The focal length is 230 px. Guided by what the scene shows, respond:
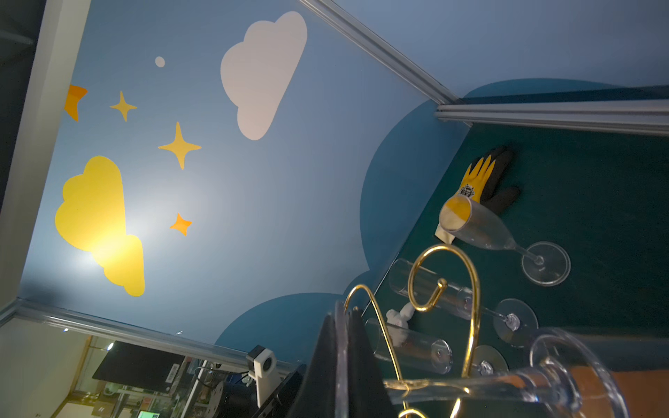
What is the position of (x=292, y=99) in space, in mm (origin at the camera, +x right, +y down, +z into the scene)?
(-118, -230, 632)

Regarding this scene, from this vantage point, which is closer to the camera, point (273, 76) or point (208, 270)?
point (273, 76)

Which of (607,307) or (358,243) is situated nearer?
(607,307)

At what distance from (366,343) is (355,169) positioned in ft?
2.140

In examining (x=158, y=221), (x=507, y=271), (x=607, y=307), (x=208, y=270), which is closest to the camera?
(x=607, y=307)

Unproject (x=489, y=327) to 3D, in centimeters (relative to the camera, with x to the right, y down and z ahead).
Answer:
(27.8, 23.4, 42.7)

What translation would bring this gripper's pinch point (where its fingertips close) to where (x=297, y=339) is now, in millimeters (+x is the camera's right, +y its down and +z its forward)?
(-143, 461, 766)

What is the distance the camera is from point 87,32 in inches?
20.56

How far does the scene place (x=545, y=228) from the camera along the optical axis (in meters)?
0.409

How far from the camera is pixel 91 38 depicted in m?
0.526

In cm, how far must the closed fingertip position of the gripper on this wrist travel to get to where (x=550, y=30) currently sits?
44.4

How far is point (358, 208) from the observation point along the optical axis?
75.3 cm

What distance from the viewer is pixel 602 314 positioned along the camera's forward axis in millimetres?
312

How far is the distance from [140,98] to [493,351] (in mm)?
904

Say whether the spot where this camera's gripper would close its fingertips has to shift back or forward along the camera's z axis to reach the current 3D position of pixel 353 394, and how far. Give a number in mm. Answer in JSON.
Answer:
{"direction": "back", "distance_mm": 35}

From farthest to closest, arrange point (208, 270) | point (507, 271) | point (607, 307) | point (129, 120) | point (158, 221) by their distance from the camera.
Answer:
point (208, 270)
point (158, 221)
point (129, 120)
point (507, 271)
point (607, 307)

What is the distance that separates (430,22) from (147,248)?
883 millimetres

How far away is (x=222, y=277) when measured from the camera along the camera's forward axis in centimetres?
74.2

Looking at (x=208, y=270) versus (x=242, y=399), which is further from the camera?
(x=208, y=270)

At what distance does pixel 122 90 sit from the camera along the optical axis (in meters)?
0.563

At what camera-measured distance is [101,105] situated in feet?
1.852

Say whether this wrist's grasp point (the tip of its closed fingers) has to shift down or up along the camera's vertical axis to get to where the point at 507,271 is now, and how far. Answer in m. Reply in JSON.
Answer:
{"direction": "down", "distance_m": 0.091}

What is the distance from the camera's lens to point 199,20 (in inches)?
21.63

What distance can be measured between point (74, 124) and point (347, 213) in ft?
2.383

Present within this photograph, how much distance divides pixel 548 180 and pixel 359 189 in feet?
1.442

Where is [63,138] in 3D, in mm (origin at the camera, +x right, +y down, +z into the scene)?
(-664, -119, 569)

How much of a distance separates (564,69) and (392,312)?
0.573 m
